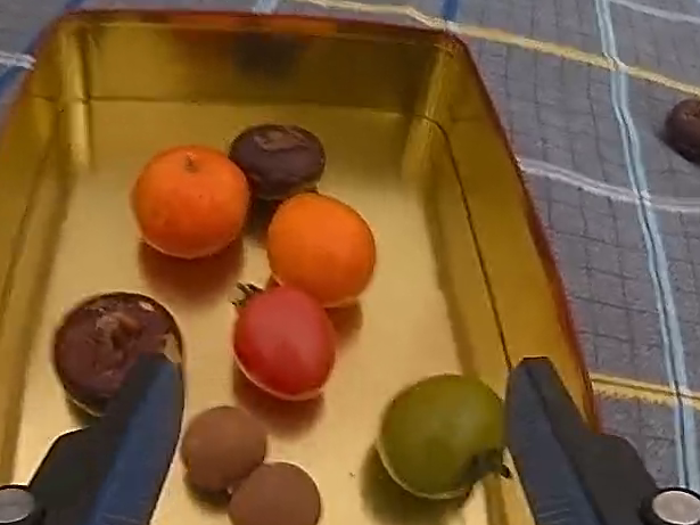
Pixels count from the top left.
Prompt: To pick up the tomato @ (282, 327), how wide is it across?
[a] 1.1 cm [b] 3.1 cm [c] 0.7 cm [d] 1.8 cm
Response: b

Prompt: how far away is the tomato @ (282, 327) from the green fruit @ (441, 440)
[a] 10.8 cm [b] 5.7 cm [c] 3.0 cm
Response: b

